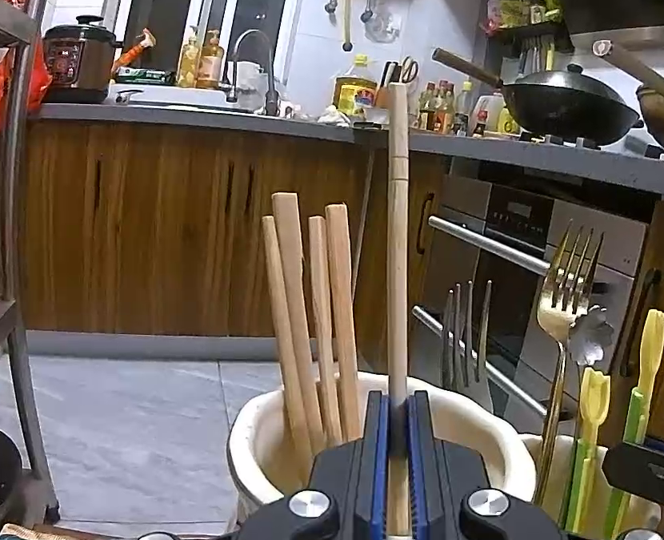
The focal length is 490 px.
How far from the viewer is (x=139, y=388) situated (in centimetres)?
134.9

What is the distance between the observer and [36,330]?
1.381m

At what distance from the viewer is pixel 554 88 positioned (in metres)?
0.984

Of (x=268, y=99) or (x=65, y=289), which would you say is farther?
(x=268, y=99)

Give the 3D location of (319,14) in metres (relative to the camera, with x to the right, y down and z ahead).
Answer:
(-0.077, -1.069, 1.873)

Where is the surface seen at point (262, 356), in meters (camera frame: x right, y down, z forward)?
(-0.237, 0.286, 1.620)

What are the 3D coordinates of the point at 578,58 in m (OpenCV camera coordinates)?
(0.766, -0.690, 1.335)

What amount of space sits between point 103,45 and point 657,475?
1.703 metres

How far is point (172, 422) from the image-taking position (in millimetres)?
1215

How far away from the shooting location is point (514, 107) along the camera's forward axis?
3.618 ft

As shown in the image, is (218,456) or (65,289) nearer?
(218,456)

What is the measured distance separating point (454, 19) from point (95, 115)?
138.9 cm

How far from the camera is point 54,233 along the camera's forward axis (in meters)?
1.325

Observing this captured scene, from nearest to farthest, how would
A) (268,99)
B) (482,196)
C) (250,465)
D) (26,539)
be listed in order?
(250,465) → (26,539) → (482,196) → (268,99)

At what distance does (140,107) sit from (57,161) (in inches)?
11.69

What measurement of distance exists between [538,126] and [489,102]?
629 mm

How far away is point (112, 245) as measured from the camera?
1.385m

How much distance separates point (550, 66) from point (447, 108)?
43.2 cm

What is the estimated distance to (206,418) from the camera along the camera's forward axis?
1.264 meters

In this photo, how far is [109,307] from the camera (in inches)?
56.40

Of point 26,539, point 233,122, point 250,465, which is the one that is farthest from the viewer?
point 233,122

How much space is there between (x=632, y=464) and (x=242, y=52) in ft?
6.745

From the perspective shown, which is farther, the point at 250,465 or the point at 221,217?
the point at 221,217
